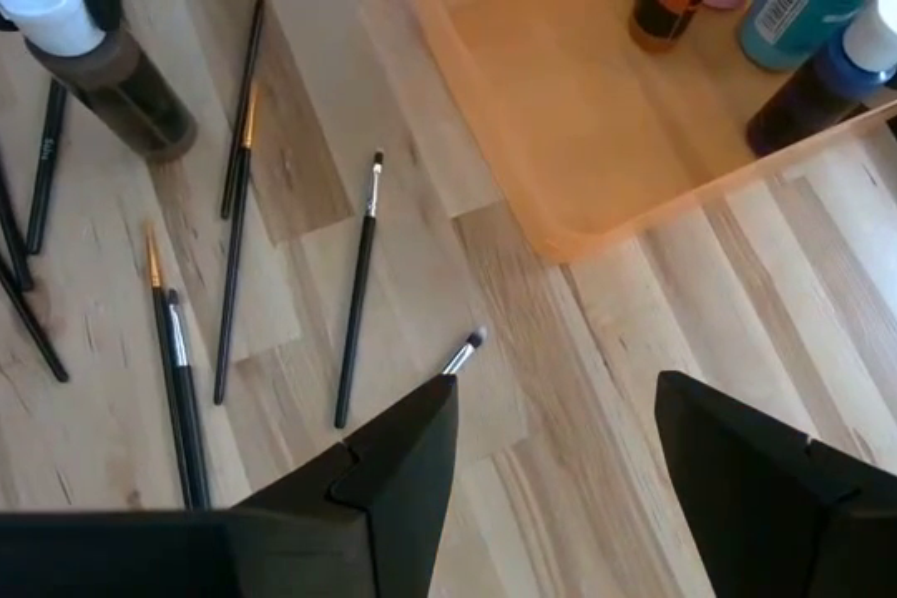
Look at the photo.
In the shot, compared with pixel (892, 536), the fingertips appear higher.
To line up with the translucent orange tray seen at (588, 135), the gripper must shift right.
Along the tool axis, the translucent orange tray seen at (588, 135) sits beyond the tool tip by 22 cm.
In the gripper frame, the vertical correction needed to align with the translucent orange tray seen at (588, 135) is 4 cm up.
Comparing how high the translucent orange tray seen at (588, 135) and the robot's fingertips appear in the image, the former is higher.
